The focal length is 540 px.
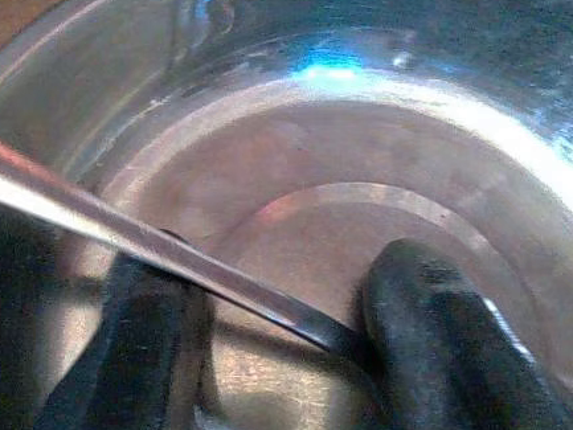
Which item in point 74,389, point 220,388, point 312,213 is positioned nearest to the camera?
point 74,389

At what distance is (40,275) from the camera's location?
3.73 inches

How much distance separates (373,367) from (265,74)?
0.073m

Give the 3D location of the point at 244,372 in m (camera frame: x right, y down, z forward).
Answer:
(-0.008, 0.028, 0.095)

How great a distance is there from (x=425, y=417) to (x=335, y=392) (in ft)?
0.099

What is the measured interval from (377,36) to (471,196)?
0.144ft

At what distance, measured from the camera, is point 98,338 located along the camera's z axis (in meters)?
0.063

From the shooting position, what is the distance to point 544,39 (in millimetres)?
124

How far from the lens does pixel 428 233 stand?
4.79 inches

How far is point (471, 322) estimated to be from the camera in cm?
7.0

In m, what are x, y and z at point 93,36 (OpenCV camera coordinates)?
(-0.040, -0.037, 0.108)

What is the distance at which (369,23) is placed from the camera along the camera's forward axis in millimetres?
126

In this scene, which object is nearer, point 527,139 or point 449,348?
point 449,348

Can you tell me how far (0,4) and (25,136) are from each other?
0.103 meters

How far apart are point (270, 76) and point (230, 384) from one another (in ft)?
0.239

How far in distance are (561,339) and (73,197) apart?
10.2 cm

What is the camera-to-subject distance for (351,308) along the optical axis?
0.103 meters

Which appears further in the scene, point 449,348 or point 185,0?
point 185,0

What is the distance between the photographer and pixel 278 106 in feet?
0.424

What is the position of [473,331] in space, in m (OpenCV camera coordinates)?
(0.023, 0.015, 0.068)

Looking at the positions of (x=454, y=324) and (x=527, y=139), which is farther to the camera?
(x=527, y=139)

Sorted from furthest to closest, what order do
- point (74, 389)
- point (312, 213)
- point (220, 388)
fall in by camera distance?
1. point (312, 213)
2. point (220, 388)
3. point (74, 389)

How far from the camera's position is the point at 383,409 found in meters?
0.094
